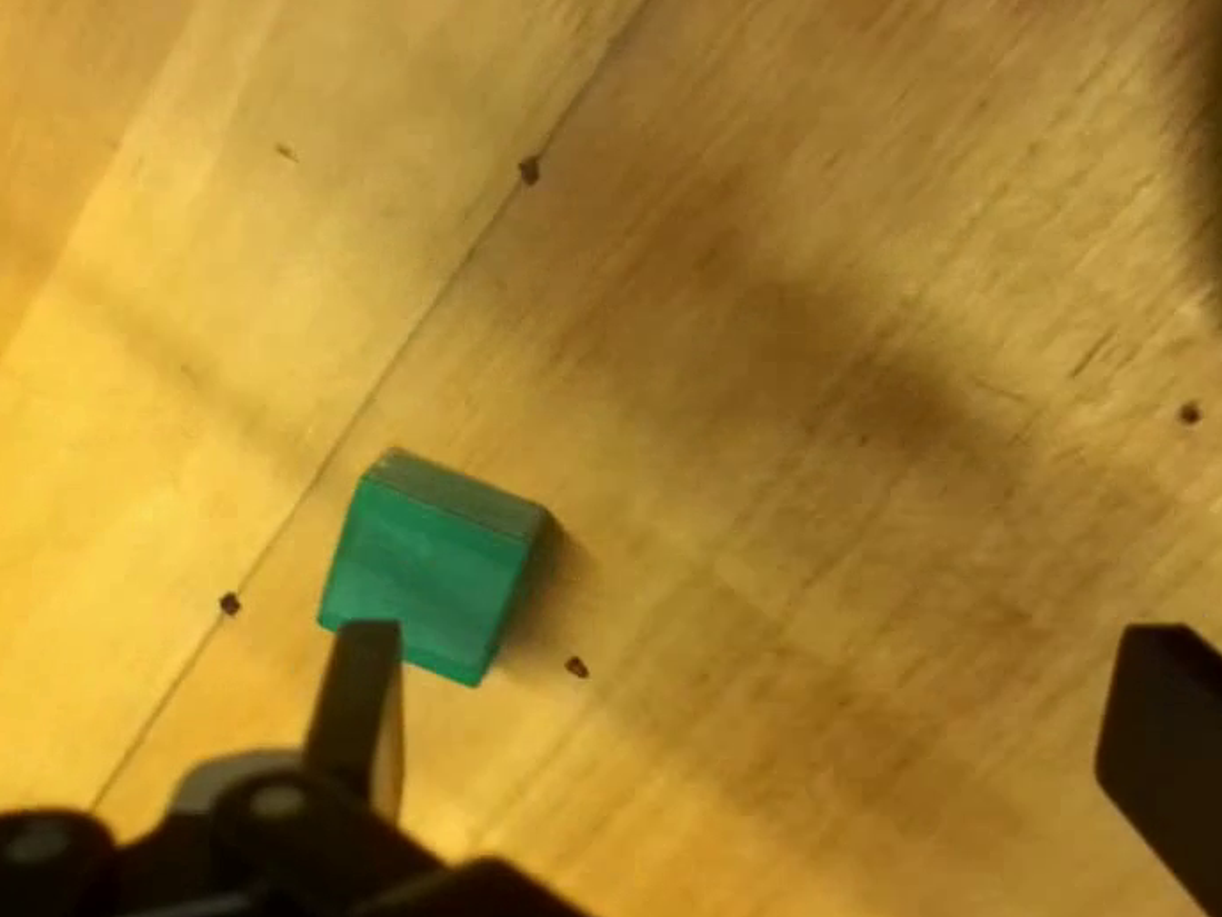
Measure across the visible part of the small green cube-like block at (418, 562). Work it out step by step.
Physical span ≈ 4.2 cm
Edge pixels: (341, 532), (524, 604)
Span in pixels = sqrt((524 - 341)^2 + (604 - 532)^2) = 197 px
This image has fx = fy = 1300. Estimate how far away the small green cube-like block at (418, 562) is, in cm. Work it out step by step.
Distance from the camera = focal length * physical span / span in pixels = 1300 * 4.2 / 197 = 27.7 cm
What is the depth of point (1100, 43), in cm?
24.9
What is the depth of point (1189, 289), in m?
0.26
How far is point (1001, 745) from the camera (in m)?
0.29
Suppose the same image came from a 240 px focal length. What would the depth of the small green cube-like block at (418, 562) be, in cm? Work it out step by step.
Distance from the camera = focal length * physical span / span in pixels = 240 * 4.2 / 197 = 5.1 cm
